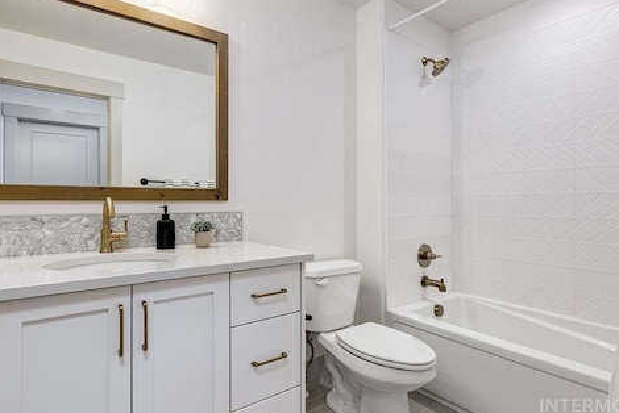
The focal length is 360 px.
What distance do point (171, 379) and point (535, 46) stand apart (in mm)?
2698

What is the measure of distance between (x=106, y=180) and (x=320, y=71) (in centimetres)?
139

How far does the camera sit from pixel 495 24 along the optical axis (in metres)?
2.52

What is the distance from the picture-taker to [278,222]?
77.9 inches

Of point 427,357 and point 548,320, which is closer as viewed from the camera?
point 427,357

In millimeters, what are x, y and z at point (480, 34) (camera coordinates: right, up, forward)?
(1182, 1210, 2599)

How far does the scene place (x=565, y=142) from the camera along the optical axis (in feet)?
7.32

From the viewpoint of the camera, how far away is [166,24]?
60.2 inches

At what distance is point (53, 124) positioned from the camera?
129 centimetres

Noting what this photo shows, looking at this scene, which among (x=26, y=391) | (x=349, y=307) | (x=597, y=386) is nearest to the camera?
(x=26, y=391)

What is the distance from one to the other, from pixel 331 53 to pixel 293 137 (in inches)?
25.3

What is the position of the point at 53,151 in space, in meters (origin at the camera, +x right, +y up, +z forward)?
(-0.98, 0.21, 1.29)

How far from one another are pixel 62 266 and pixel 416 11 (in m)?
2.54

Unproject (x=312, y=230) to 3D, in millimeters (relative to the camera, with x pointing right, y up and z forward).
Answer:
(9, -143, 2146)

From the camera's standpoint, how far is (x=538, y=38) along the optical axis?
7.66 feet

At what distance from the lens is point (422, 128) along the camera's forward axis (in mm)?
2520

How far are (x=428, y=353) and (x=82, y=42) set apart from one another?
6.49ft

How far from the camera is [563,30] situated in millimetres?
2235

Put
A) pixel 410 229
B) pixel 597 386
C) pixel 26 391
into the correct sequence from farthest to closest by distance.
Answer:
1. pixel 410 229
2. pixel 597 386
3. pixel 26 391

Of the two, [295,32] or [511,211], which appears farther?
[511,211]

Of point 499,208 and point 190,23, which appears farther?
point 499,208

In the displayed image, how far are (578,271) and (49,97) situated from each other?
279 cm

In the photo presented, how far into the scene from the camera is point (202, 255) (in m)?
1.32
